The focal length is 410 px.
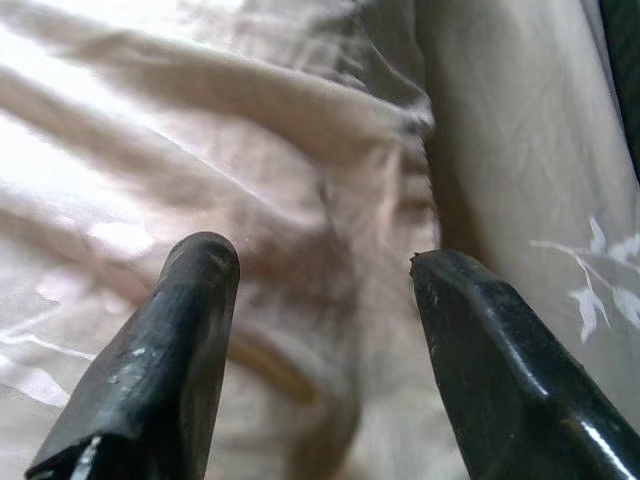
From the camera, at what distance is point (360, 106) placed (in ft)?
0.522

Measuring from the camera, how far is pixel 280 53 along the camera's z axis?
0.169m

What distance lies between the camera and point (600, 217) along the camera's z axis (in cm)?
25.6

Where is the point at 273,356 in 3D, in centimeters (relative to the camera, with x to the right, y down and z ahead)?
(-1.4, 3.7, 12.6)

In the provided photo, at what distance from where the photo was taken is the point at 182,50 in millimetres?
165

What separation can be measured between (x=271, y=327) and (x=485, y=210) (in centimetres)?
19.2

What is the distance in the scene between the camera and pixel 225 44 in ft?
0.547

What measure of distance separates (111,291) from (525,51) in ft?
1.075

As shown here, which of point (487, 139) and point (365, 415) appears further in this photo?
point (487, 139)

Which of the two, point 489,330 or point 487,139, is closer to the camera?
point 489,330

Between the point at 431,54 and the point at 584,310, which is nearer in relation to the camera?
the point at 584,310

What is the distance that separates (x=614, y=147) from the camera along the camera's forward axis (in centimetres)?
27.0

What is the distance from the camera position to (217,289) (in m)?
0.078

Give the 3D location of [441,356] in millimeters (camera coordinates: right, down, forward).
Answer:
(27, 25, 85)

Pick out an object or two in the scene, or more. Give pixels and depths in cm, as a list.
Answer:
- wrinkled pillow fabric [300,200]: 14.7 cm

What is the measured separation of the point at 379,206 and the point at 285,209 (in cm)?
4.0

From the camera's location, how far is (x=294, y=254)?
13.9 centimetres

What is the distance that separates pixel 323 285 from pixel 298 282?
1.0 cm
